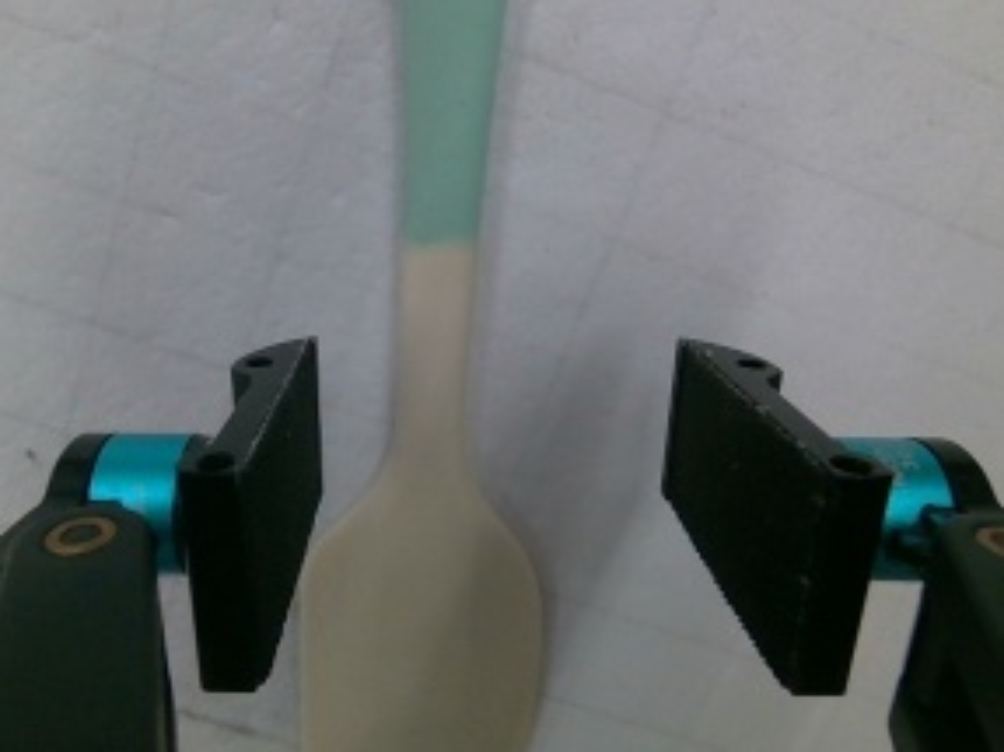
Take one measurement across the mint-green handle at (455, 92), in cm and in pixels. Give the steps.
Physical size: about 1.2 cm
Edges: (404, 92), (491, 92)
Apparent size = 491 - 404 = 87 px
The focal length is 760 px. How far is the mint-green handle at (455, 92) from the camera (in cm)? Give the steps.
Distance from the camera = focal length * physical size / apparent size = 760 * 1.2 / 87 = 10.5 cm
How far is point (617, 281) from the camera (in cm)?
11.7
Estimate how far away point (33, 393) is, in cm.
12.1
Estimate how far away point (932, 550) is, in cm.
6.7
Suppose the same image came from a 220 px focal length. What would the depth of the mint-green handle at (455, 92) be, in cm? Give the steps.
Distance from the camera = focal length * physical size / apparent size = 220 * 1.2 / 87 = 3.0 cm
